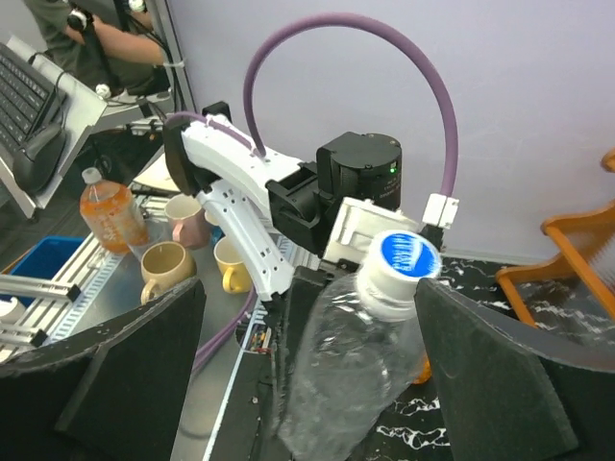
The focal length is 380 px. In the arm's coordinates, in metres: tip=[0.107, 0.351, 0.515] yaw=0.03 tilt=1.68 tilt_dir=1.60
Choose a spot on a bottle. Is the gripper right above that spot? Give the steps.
Bottle: at (361, 351)
Spot straight below the gripper: (310, 363)
Error right in the picture ≈ 0.025 m
Error up in the picture ≈ -0.004 m
Picture right, in the arm's axes = (cos(yaw), sin(yaw)) = (cos(0.03), sin(0.03)) = (1.000, 0.030)
Picture up, in the arm's axes = (-sin(yaw), cos(yaw)) = (-0.030, 1.000)
Move = error right · picture right + error up · picture up = 0.025 · (1.000, 0.030) + (-0.004) · (-0.030, 1.000) = (0.025, -0.003) m
Goal = tip + move = (0.107, 0.351) + (0.025, -0.003) = (0.132, 0.348) m
Distance to move = √(0.025² + (-0.003)²) = 0.025 m
Lined up (within 0.02 m)? 0.025 ≥ 0.02, so no
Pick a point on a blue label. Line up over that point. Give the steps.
Blue label: at (413, 258)
Spot straight below the gripper: (310, 363)
Error right in the picture ≈ 0.043 m
Error up in the picture ≈ 0.010 m
Picture right, in the arm's axes = (cos(yaw), sin(yaw)) = (cos(0.03), sin(0.03)) = (1.000, 0.030)
Picture up, in the arm's axes = (-sin(yaw), cos(yaw)) = (-0.030, 1.000)
Move = error right · picture right + error up · picture up = 0.043 · (1.000, 0.030) + 0.010 · (-0.030, 1.000) = (0.043, 0.011) m
Goal = tip + move = (0.107, 0.351) + (0.043, 0.011) = (0.150, 0.362) m
Distance to move = √(0.043² + 0.011²) = 0.044 m
Already lined up (within 0.02 m)? 0.044 ≥ 0.02, so no
